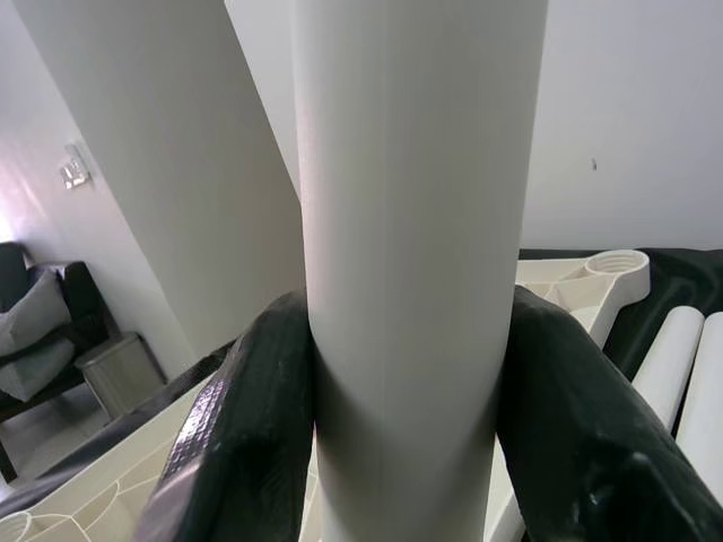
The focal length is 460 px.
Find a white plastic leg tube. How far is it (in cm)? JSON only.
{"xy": [418, 89], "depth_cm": 5.7}
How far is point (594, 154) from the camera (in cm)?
49.4
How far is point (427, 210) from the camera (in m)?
0.061
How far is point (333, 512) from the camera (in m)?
0.083
